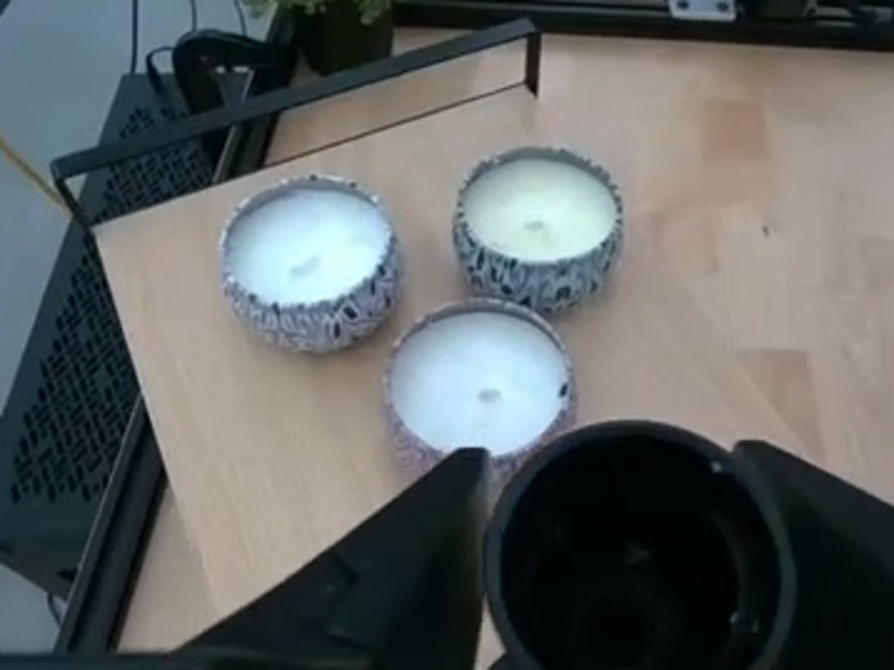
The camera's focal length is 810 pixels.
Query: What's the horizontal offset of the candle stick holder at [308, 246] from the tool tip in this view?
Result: left: 87 mm
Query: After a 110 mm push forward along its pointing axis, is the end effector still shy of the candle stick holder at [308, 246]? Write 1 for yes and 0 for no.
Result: 1
